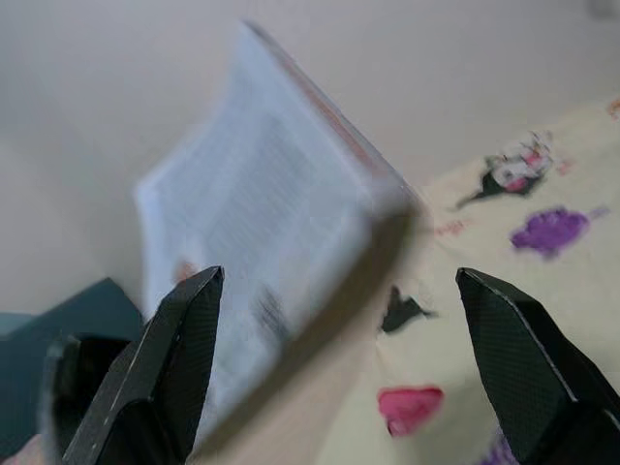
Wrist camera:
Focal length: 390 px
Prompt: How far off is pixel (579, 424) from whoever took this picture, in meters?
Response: About 0.066 m from the camera.

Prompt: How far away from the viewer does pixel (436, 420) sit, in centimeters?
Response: It's roughly 35.0 cm from the lens.

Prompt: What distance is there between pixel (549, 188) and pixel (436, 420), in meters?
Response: Estimated: 0.465 m.

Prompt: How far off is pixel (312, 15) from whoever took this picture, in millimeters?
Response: 922 mm, roughly.

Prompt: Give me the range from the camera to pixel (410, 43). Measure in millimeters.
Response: 874 mm from the camera.

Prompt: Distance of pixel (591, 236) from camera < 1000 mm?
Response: Yes.

